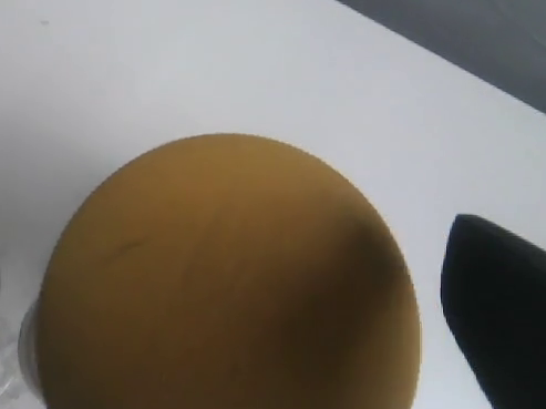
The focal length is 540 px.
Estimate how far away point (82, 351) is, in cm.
12.5
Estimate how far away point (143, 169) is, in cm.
14.6
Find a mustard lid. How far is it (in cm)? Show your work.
Position in the image: (230, 284)
Opposite edges: (45, 275), (409, 275)
Size in pixels = 409 - 45 = 364 px
Physical size ~ 9.1 cm
Depth = focal length * physical size / size in pixels = 540 * 9.1 / 364 = 13.5 cm
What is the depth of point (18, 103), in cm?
31.7
